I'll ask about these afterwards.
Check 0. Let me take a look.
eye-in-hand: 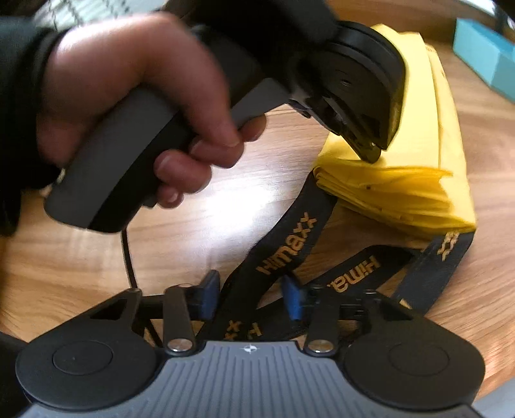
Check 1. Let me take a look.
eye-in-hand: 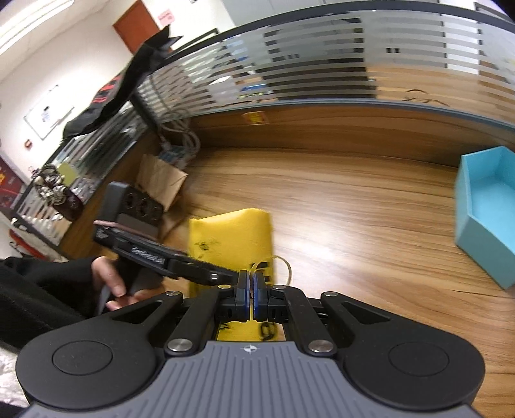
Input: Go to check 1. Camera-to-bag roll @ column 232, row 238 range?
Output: 213 mm
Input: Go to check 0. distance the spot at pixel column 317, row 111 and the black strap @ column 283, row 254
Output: 97 mm
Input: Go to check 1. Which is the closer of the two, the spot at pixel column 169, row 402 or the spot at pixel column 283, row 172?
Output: the spot at pixel column 169, row 402
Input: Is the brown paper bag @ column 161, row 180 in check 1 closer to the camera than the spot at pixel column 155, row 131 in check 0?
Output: no
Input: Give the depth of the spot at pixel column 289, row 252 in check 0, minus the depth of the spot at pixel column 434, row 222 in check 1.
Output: -176 mm
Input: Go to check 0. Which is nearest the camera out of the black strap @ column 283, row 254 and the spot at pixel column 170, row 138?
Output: the spot at pixel column 170, row 138
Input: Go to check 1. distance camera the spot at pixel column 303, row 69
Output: 432 mm
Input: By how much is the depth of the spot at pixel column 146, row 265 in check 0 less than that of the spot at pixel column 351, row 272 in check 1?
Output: 171 mm
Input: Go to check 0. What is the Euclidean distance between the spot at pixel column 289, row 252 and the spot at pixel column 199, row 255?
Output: 71 mm
